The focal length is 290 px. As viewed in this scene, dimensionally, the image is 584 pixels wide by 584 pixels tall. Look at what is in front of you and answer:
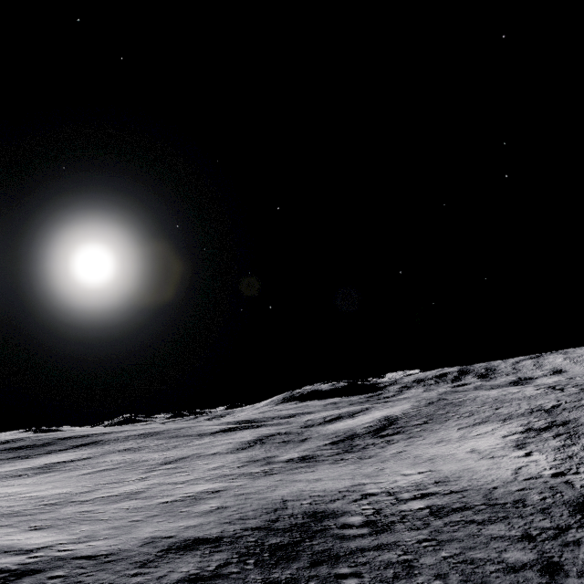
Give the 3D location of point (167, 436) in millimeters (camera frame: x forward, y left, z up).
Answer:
(61125, 26074, -30276)

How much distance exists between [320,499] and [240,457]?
695 inches

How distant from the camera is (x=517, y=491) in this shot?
15414 millimetres

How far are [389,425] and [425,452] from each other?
15.5 meters

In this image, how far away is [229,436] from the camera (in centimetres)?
5100

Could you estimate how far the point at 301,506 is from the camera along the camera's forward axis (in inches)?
626

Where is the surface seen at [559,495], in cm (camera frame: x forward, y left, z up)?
(1439, -1320, -1001)

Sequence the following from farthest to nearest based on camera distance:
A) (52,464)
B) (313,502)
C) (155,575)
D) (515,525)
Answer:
(52,464)
(313,502)
(515,525)
(155,575)

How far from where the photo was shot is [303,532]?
12.9 meters

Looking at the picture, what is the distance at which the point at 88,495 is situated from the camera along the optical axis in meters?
20.8

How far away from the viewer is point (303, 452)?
32625mm

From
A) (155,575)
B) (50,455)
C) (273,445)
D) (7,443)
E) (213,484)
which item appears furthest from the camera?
(7,443)

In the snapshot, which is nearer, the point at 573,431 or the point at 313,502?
the point at 313,502

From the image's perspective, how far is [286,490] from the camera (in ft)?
61.8

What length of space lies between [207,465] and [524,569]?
26.4 m

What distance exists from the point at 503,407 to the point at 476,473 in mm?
28003

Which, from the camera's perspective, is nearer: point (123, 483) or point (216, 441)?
point (123, 483)

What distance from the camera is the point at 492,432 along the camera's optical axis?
1202 inches

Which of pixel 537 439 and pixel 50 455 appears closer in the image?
pixel 537 439

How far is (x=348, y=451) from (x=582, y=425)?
21979mm

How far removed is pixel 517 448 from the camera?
2342 centimetres

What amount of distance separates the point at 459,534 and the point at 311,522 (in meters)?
6.30

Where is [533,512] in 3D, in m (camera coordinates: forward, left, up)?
(13.05, -10.78, -9.85)
